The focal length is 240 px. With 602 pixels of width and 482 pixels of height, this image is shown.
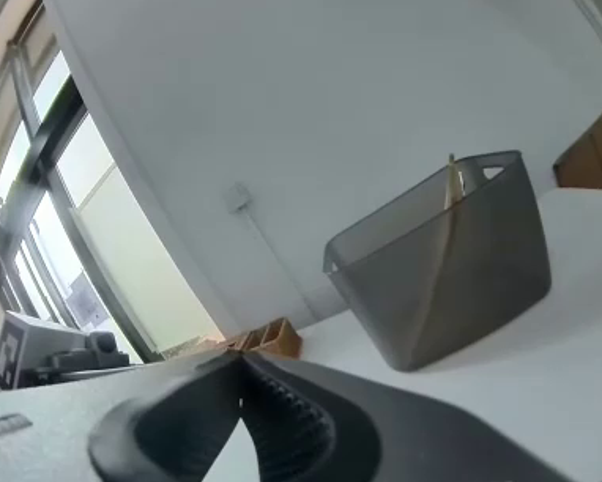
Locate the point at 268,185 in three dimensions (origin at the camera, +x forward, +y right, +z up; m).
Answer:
(0.809, -0.108, 0.195)

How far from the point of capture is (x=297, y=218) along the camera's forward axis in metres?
0.827

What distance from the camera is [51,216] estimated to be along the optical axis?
4.199ft

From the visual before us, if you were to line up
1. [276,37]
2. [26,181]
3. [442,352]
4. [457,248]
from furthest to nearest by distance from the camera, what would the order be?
[26,181]
[276,37]
[442,352]
[457,248]

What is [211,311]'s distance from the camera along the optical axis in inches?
35.61

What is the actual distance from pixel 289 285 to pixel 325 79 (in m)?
0.736

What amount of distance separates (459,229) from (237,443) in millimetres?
538

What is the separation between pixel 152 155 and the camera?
2.641 feet

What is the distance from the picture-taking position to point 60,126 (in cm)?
104.7

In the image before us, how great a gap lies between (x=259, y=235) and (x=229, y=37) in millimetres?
769

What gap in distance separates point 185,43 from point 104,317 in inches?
75.56

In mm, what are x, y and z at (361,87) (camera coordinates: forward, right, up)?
(721, 221, 502)

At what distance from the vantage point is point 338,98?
28.91 inches

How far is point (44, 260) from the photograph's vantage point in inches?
54.62

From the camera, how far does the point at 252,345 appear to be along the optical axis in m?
0.690

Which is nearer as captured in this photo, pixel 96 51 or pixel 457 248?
pixel 457 248

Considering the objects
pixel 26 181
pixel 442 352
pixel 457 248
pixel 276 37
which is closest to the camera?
pixel 457 248

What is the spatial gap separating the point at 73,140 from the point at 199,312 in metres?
1.611

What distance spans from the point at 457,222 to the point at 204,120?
838 mm

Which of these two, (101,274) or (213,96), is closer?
(213,96)

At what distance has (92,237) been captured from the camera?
1.297 metres

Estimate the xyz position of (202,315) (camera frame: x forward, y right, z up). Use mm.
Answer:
(1310, -576, -460)

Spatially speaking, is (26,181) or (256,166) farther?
(26,181)
